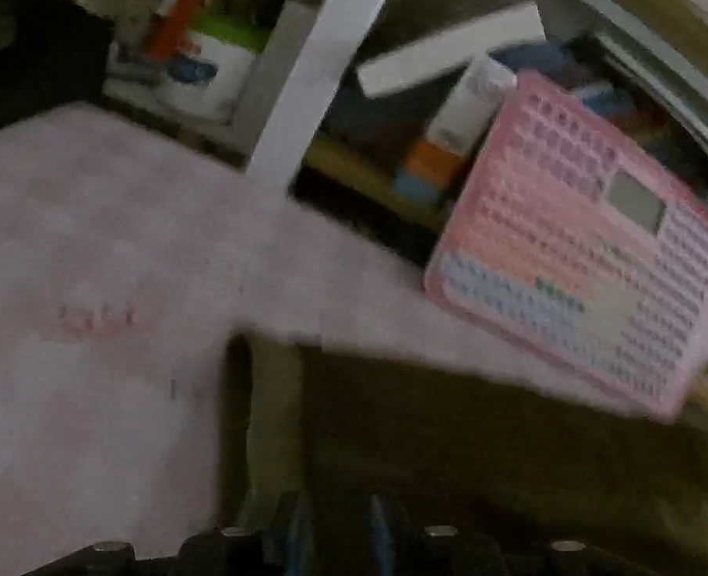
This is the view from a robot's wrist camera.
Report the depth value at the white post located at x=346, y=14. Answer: The depth is 42.2 cm.
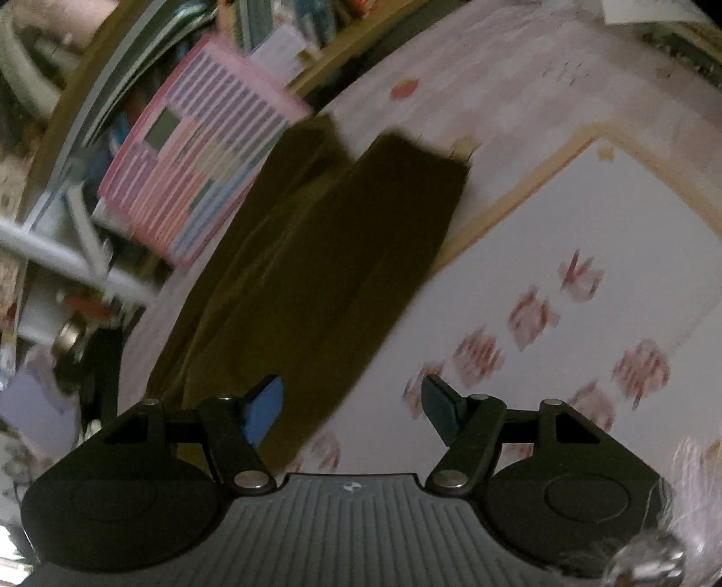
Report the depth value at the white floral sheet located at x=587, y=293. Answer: The depth is 14.9 cm.
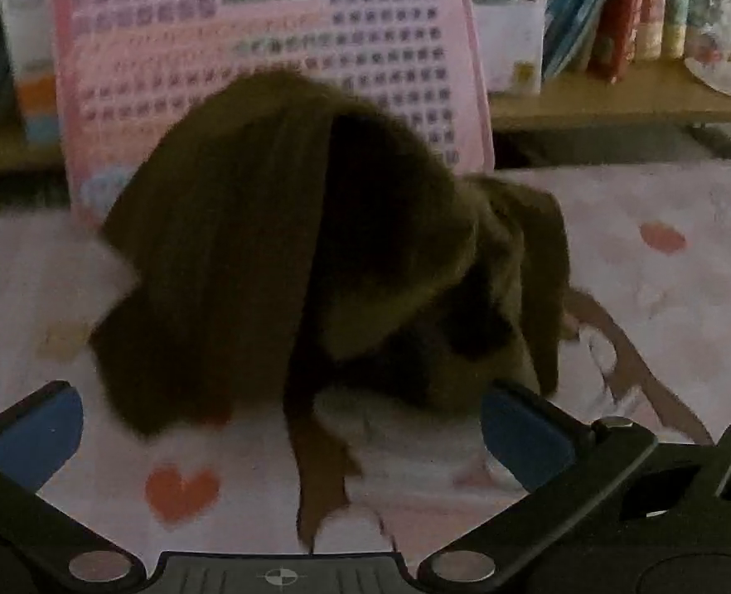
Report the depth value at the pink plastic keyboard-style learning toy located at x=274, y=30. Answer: The depth is 40.1 cm.
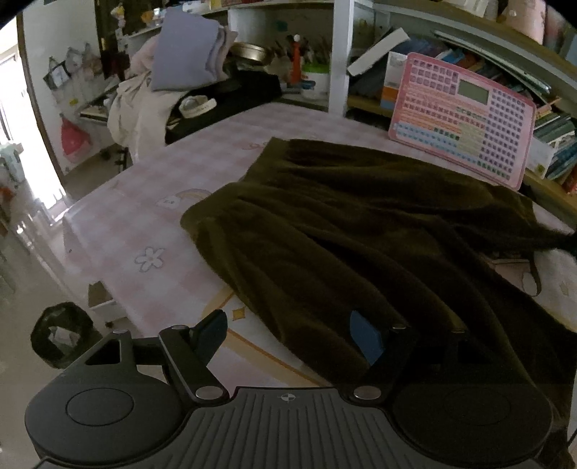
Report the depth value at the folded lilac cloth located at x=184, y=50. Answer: The depth is 47.3 cm.
